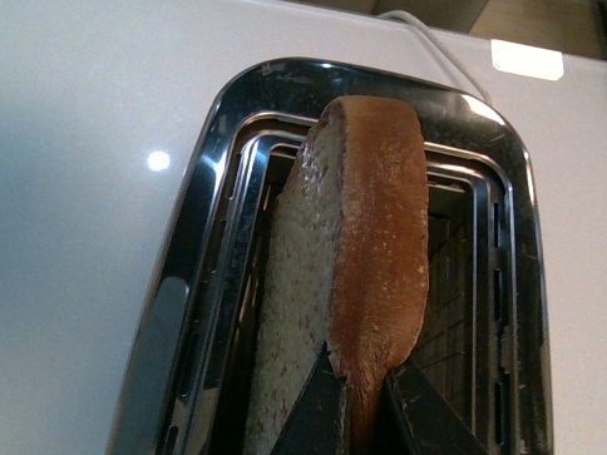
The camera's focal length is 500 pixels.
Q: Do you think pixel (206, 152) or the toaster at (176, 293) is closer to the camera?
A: the toaster at (176, 293)
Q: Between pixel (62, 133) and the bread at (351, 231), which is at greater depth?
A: pixel (62, 133)
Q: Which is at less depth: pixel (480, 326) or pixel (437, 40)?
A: pixel (480, 326)
